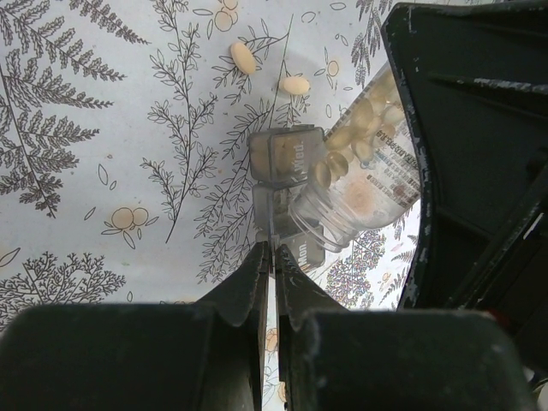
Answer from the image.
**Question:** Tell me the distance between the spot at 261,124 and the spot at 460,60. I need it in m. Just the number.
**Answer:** 0.105

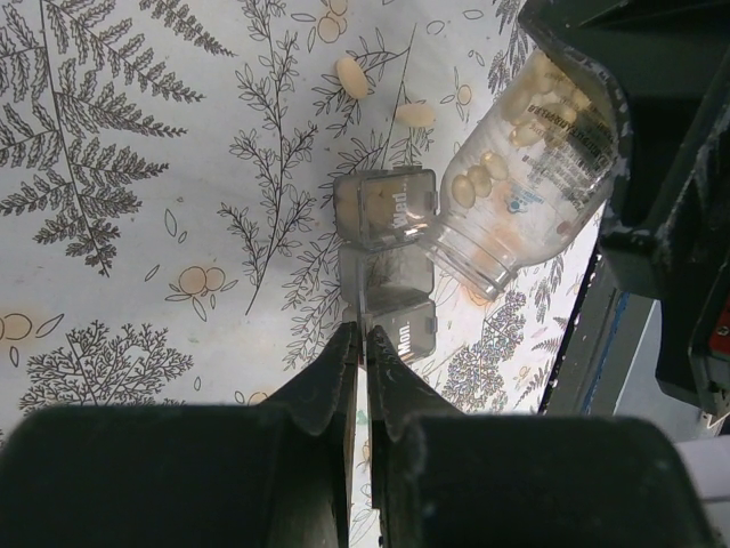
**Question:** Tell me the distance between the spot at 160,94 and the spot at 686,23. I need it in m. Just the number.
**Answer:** 0.146

